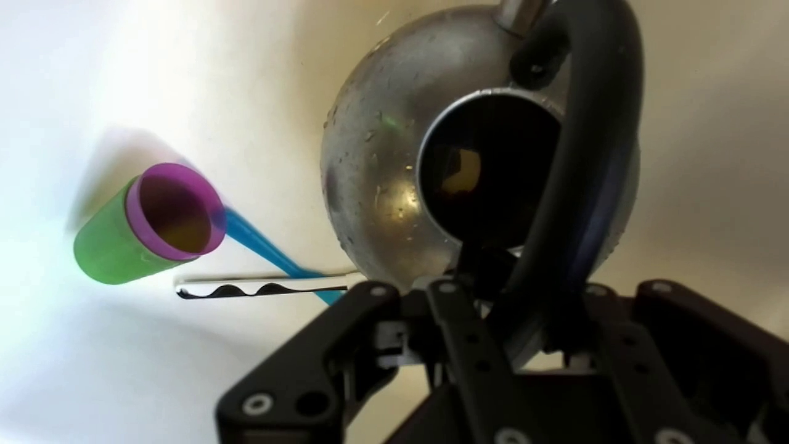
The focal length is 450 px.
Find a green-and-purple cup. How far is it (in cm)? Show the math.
Position in the image: (143, 242)
Opposite edges: (126, 185), (166, 268)
Size in the image = sqrt((166 - 126)^2 + (268 - 185)^2) = 92 px
Physical size: about 6.7 cm
Distance = focal length * physical size / size in the image = 450 * 6.7 / 92 = 32.8 cm
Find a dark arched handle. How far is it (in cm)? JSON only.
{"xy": [555, 258], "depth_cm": 10.5}
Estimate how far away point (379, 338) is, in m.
0.109
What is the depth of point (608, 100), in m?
0.097
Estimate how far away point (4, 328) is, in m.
0.362
